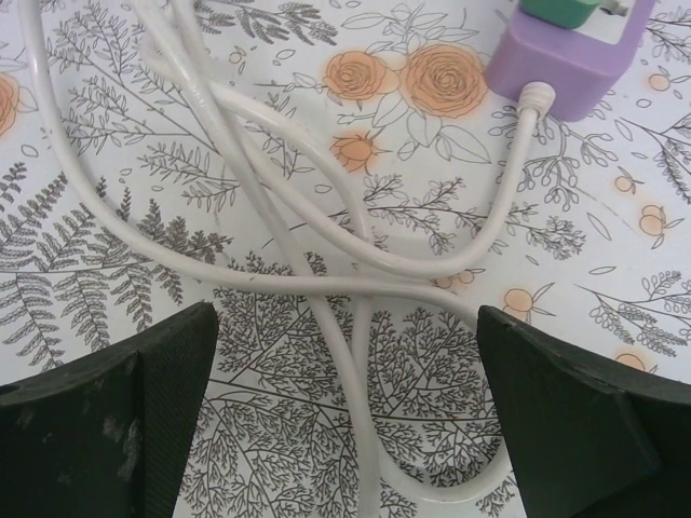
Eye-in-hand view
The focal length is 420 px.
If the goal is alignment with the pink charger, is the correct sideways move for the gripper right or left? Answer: Right.
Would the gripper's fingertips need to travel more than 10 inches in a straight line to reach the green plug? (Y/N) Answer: N.
